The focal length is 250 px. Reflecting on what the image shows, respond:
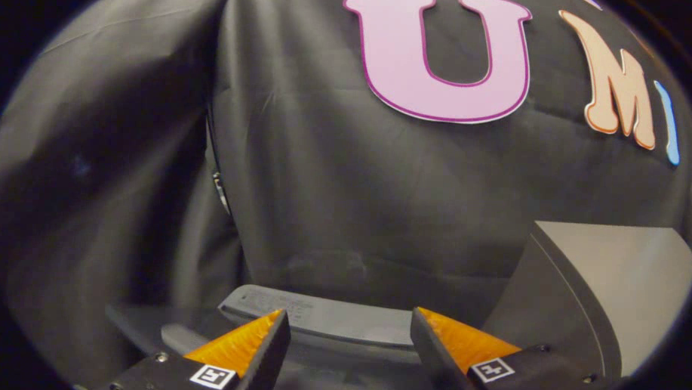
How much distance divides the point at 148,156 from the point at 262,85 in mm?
227

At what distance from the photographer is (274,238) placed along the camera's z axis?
0.401 metres

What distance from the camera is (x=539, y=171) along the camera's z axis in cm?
29.2

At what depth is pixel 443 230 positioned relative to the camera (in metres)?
0.340

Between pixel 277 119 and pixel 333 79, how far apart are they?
11.5 cm

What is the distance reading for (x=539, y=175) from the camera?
0.293 metres

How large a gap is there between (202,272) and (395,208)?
1.084 feet

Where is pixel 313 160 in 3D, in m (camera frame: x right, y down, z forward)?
(-0.050, -0.062, 0.379)

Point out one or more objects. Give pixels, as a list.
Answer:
- raised lid (609, 289)

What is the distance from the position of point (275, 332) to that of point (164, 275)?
32.0 centimetres

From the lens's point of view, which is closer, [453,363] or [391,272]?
[453,363]

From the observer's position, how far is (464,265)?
1.095 feet

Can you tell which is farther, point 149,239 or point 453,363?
point 149,239

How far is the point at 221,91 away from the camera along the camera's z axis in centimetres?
36.7

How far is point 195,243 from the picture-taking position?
1.118ft

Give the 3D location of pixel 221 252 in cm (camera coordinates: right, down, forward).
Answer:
(-21.3, 10.8, 37.3)

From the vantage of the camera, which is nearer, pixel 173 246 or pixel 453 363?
pixel 453 363

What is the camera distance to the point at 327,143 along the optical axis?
37.1 cm
